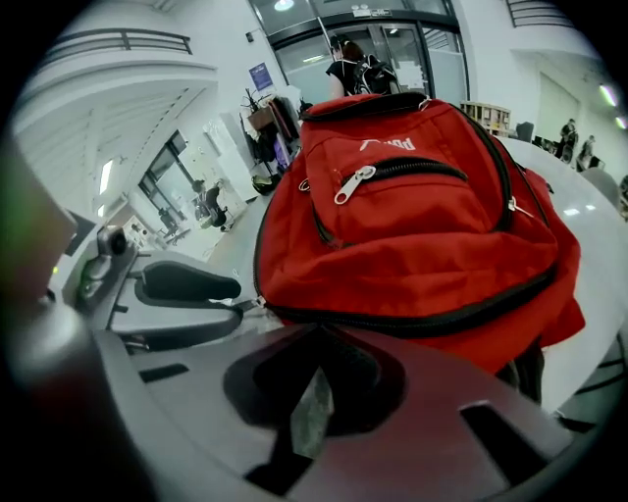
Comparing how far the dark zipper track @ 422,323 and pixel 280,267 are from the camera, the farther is pixel 280,267.
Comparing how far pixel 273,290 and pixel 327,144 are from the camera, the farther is pixel 327,144.
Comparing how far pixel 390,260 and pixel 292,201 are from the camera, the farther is pixel 292,201.
